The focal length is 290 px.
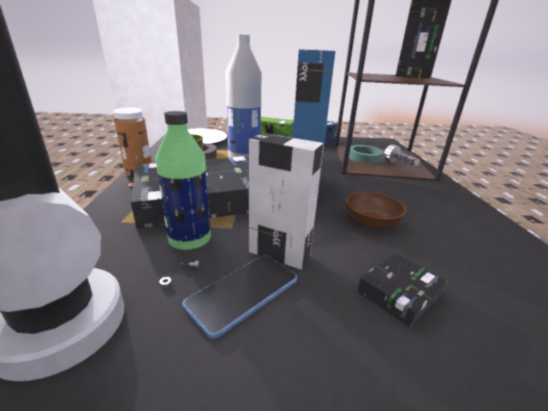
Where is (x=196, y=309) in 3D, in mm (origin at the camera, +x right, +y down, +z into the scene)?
(-93, 125, 353)

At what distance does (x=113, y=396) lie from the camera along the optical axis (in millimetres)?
271

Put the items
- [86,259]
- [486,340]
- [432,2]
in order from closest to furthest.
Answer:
[86,259] < [486,340] < [432,2]

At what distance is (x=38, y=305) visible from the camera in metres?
0.26

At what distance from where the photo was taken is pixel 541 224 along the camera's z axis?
2.20 m

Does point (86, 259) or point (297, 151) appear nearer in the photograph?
point (86, 259)

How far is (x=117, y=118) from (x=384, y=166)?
0.68 m

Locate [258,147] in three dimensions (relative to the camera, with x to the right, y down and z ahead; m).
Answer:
(-0.021, -0.075, 0.382)

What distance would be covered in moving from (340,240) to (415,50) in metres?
0.59

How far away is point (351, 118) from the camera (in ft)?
2.33

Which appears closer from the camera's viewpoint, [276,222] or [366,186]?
[276,222]

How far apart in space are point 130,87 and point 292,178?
6.771 ft

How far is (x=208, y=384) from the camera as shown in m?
0.28

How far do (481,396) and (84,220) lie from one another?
0.41 metres

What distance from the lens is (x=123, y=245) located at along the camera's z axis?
472mm

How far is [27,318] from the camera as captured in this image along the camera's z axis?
0.905 ft

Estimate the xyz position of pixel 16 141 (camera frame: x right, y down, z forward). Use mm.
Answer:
(-195, -48, 224)

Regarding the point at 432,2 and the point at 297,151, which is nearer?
the point at 297,151

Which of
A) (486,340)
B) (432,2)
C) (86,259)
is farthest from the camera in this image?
(432,2)

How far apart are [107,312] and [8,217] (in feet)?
0.46

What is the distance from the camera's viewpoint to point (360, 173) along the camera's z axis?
2.550 ft

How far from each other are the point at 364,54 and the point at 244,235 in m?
0.47

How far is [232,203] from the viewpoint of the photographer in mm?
556
